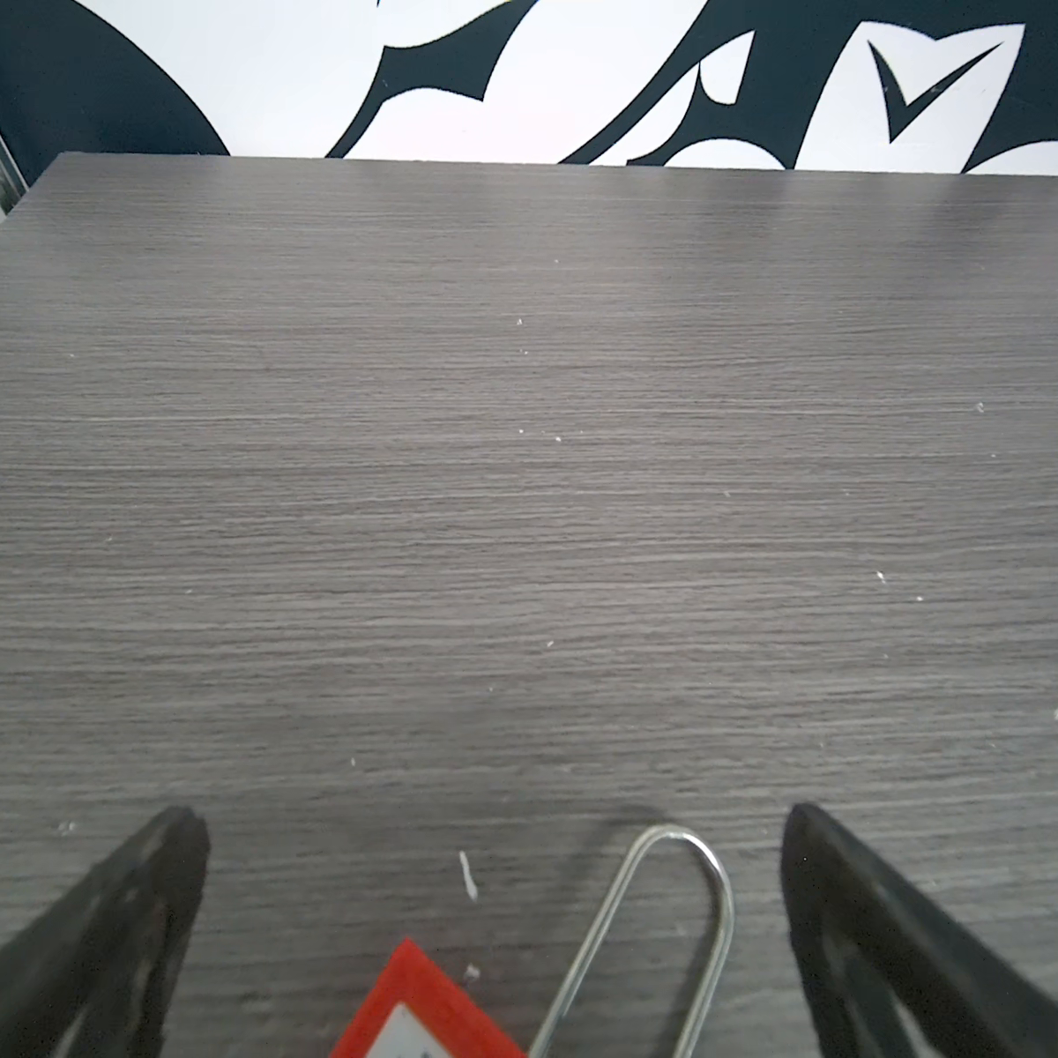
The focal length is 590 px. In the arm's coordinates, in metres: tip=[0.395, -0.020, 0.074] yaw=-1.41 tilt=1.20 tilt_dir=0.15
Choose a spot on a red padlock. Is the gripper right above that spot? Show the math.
Red padlock: pixel (420, 1007)
Going straight down, the gripper lands at: (473, 921)
Gap right in the image ≈ -0.011 m
Gap up in the image ≈ -0.016 m
Image right, in the arm's axes = (cos(yaw), sin(yaw)) = (cos(-1.41), sin(-1.41)) = (0.160, -0.987)
Image up, in the arm's axes = (-sin(yaw), cos(yaw)) = (0.987, 0.160)
Move = gap right · image right + gap up · image up = -0.011 · (0.160, -0.987) + (-0.016) · (0.987, 0.160) = (-0.018, 0.008) m
New position = tip + move = (0.395, -0.020) + (-0.018, 0.008) = (0.377, -0.012) m
Distance to move = √((-0.018)² + 0.008²) = 0.01970 m
Lined up (within 0.02 m)? 0.01970 < 0.02, so yes
